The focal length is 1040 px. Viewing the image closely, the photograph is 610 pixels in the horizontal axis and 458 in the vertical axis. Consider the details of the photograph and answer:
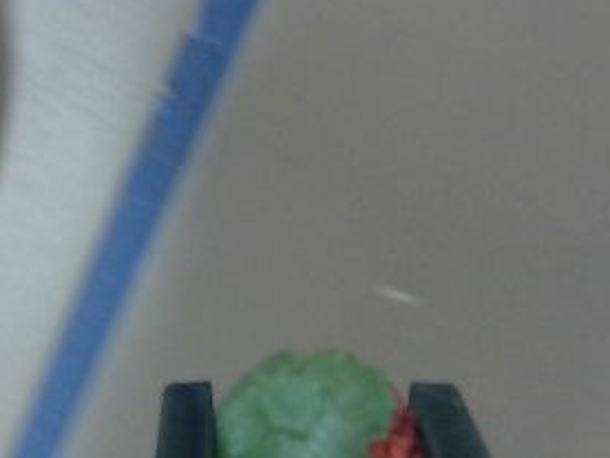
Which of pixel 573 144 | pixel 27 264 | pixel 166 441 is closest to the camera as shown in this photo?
pixel 166 441

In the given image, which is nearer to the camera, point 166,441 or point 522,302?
point 166,441

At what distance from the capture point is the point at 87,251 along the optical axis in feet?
0.655

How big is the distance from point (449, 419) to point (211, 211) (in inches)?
2.69

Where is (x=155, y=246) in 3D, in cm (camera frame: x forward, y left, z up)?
(19.8, 2.9, -0.3)

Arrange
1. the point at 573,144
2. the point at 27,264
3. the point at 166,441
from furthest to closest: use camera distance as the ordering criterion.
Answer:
the point at 27,264, the point at 573,144, the point at 166,441

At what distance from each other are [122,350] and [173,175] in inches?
1.56

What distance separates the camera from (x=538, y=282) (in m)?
0.190

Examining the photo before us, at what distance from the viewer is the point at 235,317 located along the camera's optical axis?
0.660 ft

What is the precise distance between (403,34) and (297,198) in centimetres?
3.6

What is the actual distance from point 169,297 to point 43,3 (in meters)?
0.061

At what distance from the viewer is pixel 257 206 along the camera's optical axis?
19.2 cm

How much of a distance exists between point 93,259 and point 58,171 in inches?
0.74

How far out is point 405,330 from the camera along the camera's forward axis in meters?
0.197

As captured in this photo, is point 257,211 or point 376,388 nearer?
point 376,388

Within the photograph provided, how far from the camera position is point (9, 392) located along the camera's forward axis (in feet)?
0.704

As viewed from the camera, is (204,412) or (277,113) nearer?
(204,412)

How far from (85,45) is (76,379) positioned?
70 millimetres

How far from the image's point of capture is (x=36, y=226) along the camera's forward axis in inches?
7.84

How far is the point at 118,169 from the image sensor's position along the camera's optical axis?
0.193 m

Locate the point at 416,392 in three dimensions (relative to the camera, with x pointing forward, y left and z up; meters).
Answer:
(0.156, -0.016, -0.024)

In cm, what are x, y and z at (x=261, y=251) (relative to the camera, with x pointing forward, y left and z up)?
(19.5, 0.8, -0.4)

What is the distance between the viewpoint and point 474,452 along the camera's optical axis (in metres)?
0.135
